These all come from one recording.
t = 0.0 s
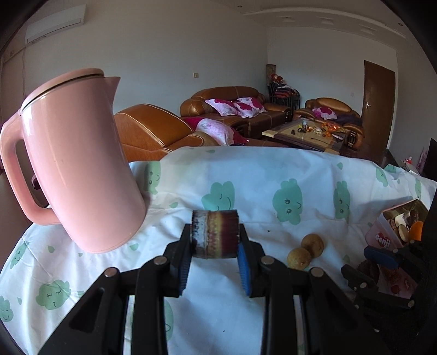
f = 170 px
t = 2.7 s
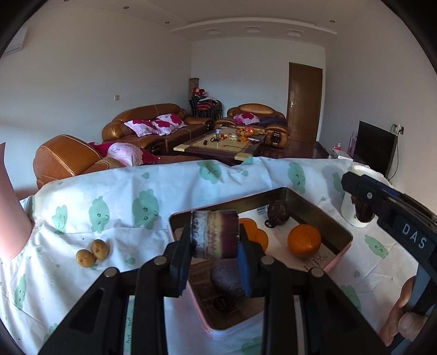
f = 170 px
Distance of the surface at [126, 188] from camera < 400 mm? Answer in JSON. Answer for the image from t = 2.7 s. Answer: {"estimate": true}
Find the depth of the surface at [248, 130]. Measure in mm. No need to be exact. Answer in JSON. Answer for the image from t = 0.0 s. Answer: {"estimate_mm": 2104}
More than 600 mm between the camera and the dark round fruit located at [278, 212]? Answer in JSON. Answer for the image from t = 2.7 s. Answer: {"estimate": false}
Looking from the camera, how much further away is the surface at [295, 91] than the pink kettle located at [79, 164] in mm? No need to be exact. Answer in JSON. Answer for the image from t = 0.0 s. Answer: {"estimate_mm": 3110}
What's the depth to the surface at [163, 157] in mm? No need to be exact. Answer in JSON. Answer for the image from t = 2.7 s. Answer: {"estimate_mm": 1571}
